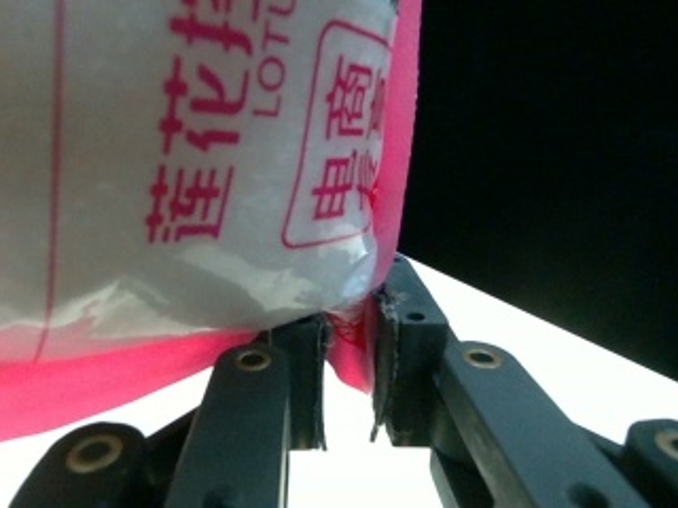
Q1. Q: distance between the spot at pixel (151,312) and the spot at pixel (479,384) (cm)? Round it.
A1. About 5 cm, straight-line.

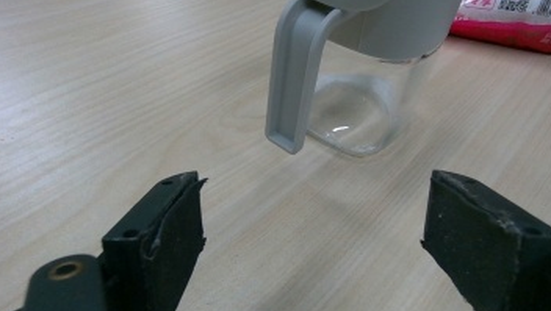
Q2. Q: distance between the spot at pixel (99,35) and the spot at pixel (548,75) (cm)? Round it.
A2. About 39 cm, straight-line.

